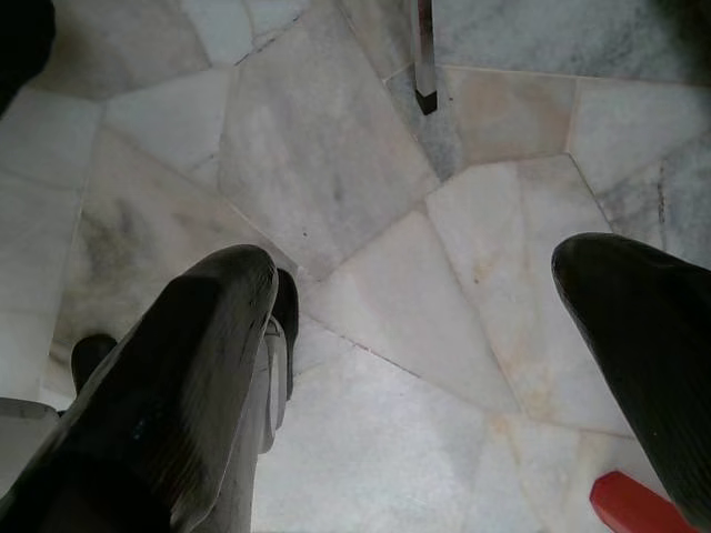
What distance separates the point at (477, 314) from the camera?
25.9 inches
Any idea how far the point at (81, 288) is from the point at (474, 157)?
22.8 inches
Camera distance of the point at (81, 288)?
24.2 inches
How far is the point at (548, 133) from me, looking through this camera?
26.0 inches
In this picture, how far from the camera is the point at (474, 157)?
25.6 inches
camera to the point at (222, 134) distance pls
24.4 inches
